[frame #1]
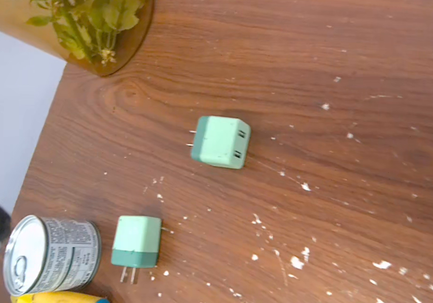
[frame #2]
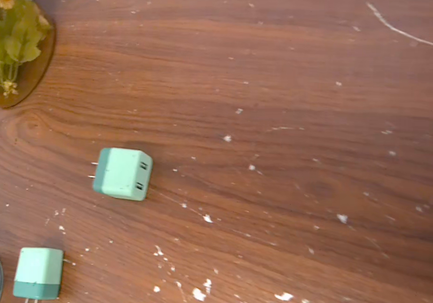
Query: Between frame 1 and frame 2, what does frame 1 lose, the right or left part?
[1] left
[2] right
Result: 2
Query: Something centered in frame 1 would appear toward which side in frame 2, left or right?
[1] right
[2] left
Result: 2
